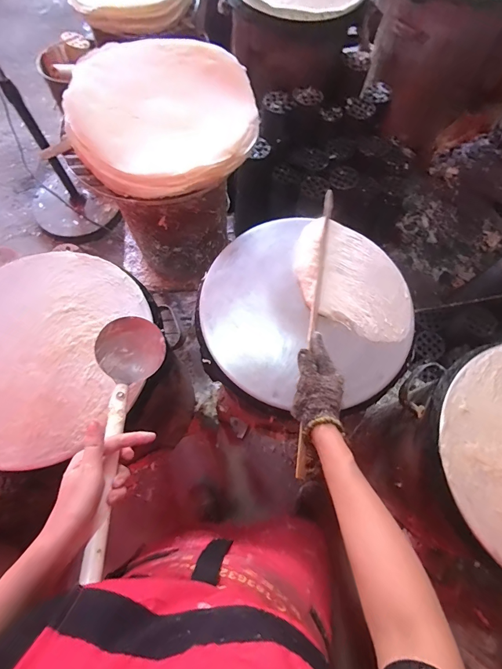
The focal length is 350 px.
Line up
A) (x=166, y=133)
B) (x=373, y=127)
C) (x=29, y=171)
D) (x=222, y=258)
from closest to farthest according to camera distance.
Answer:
(x=222, y=258) < (x=166, y=133) < (x=373, y=127) < (x=29, y=171)

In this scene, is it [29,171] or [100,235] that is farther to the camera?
[29,171]

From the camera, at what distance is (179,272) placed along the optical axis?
40.10 inches

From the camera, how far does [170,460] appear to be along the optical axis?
4.464 feet

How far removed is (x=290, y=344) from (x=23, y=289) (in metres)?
0.494

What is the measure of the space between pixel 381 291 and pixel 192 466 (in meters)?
0.995

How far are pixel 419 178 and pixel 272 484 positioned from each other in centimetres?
143.5

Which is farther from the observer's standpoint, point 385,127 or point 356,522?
point 385,127

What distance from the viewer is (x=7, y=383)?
0.570m

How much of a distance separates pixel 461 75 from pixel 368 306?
1212 mm

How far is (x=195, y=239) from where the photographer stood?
88.6 centimetres

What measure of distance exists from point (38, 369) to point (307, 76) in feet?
3.726

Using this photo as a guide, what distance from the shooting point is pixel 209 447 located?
1280mm

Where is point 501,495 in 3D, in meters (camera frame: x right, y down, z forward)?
(0.365, 0.235, 0.507)

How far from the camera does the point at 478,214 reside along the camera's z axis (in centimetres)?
148.7

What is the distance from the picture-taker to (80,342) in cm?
58.7

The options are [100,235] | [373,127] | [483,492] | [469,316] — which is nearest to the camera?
[483,492]

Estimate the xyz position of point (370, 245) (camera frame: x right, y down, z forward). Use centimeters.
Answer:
(23.4, -17.4, 68.1)

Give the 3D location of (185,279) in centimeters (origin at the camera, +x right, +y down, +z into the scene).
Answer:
(-19.5, -16.4, 103.4)

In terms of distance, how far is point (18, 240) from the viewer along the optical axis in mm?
1569

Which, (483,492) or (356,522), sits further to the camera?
(483,492)

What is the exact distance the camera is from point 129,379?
514 mm

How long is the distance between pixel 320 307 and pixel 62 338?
1.452 ft
